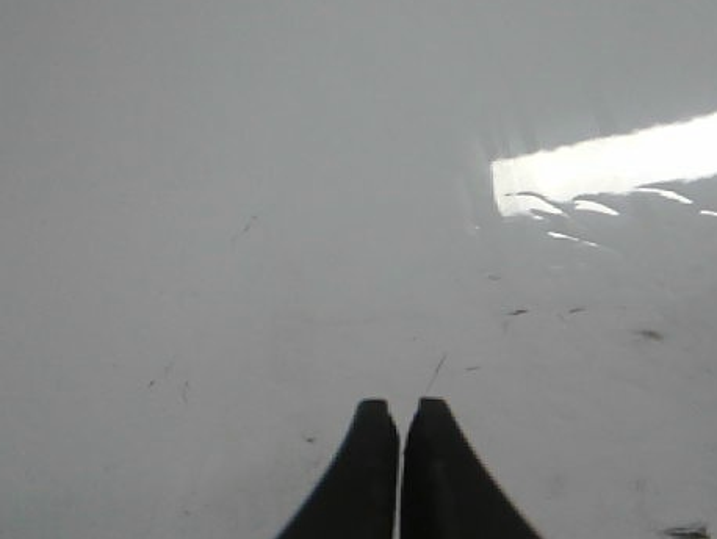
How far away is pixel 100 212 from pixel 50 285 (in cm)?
3.8

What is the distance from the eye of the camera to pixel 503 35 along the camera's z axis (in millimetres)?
345

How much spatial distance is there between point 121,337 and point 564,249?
0.186 m

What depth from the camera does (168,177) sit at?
35.1cm

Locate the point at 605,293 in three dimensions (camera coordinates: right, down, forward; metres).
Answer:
(0.096, 0.010, 0.298)

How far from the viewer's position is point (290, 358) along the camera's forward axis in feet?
1.026

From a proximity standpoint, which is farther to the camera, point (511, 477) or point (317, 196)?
point (317, 196)

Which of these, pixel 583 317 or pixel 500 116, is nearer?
pixel 583 317

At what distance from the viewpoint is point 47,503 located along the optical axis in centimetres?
31.1

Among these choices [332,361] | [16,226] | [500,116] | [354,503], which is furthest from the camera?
[16,226]

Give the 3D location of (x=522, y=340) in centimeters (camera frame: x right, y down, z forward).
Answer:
(6.3, 2.8, 29.8)

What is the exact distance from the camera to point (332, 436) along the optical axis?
299 millimetres

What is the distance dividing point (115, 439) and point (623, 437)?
0.639 ft

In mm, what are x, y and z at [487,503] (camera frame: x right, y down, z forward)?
(14, 26, 86)

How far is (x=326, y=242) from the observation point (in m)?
0.327

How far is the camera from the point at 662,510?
0.880 ft

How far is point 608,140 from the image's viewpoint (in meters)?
0.319

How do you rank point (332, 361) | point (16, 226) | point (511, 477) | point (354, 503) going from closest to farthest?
point (354, 503), point (511, 477), point (332, 361), point (16, 226)

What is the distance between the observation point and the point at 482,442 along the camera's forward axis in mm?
288

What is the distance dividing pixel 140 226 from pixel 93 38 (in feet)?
0.353

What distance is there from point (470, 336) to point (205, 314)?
0.361 feet

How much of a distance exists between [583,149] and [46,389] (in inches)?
9.55

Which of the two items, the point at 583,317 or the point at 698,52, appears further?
the point at 698,52
